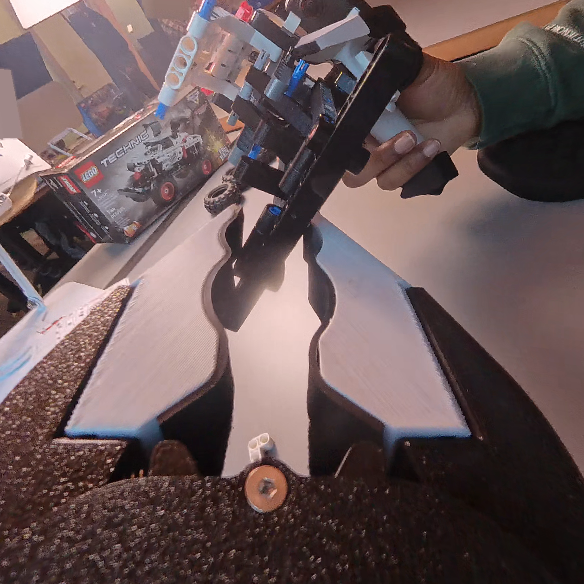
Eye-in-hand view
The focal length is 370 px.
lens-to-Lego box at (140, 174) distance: 56 cm
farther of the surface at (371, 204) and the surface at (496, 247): the surface at (371, 204)
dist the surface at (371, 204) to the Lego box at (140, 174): 38 cm
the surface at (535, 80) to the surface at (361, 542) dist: 34 cm
